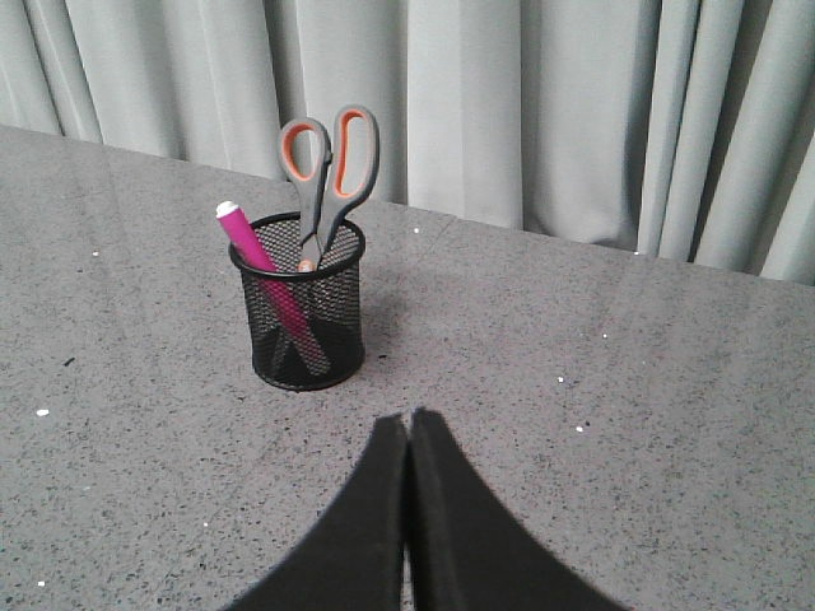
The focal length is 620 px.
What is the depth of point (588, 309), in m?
0.526
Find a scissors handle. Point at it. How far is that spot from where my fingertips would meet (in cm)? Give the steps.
Where the fingertips would meet: at (416, 461), depth ≈ 11.7 cm
Scissors handle: at (310, 185), depth ≈ 43.0 cm
Forward = object depth - fingertip depth = 43.0 - 11.7 = 31.3 cm
Right of the fingertips ≈ -7.1 cm
Down from the fingertips ≈ -10.5 cm
Total distance = √(forward² + right² + down²) = √(31.3² + (-7.1)² + (-10.5)²) = 33.8 cm
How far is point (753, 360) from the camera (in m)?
0.476
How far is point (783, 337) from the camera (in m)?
0.502
